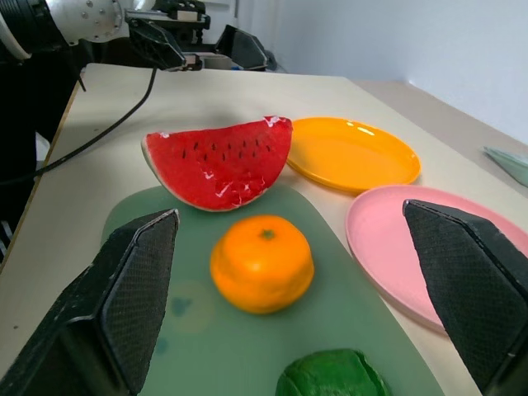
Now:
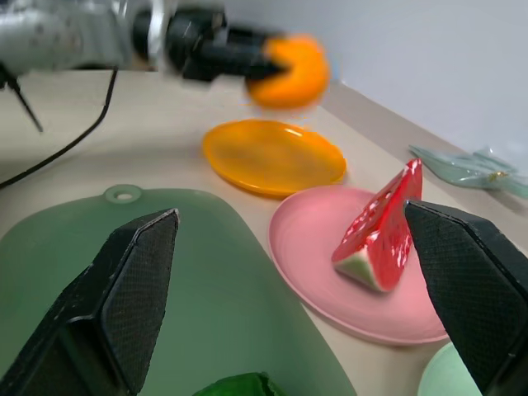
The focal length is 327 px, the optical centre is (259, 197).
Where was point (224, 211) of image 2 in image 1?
[302, 203]
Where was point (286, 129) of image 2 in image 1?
[359, 128]
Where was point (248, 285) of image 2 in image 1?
[329, 273]
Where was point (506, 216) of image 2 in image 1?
out of view
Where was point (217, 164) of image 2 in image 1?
[292, 158]
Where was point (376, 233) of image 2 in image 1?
hidden
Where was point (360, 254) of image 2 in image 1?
hidden
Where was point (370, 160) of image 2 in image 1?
[444, 161]
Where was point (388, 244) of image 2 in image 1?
hidden
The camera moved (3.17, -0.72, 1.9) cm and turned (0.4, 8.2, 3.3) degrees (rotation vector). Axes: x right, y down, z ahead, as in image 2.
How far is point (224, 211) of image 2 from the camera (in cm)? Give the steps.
Same point in image 1: (302, 203)
Lens distortion: small
Without the rotation = (302, 203) rotated by (-0.4, -8.2, -3.3) degrees = (255, 204)
Parallax in x = 255 - 224 = 31 px
Pixels from centre = 255 - 259 = -4 px
Depth = (focal length * move right - pixels from centre * move ahead) / parallax = (327 * 3.17 - (-4) * 1.9) / 31 = (1036.59 - (-7.6)) / 31 = 1044.19 / 31 = 33.7 cm
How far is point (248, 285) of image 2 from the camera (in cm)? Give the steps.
Same point in image 1: (329, 273)
Lens distortion: small
Without the rotation = (329, 273) rotated by (-0.4, -8.2, -3.3) degrees = (285, 271)
Parallax in x = 285 - 248 = 37 px
Pixels from centre = 285 - 259 = 26 px
Depth = (focal length * move right - pixels from centre * move ahead) / parallax = (327 * 3.17 - 26 * 1.9) / 37 = (1036.59 - 49.4) / 37 = 987.19 / 37 = 26.7 cm
